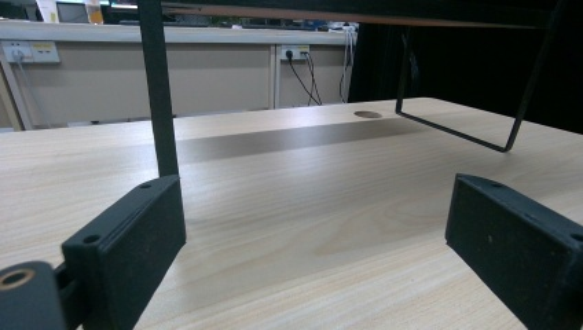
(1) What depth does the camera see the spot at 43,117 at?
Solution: 1200 millimeters.
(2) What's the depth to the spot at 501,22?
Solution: 331 millimeters.
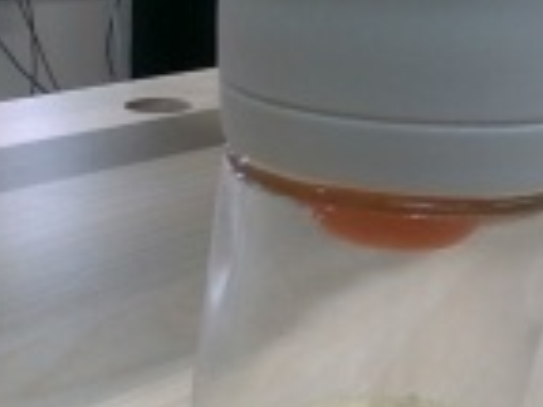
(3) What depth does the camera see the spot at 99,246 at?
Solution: 377 millimeters.
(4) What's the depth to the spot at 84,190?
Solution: 452 millimeters.
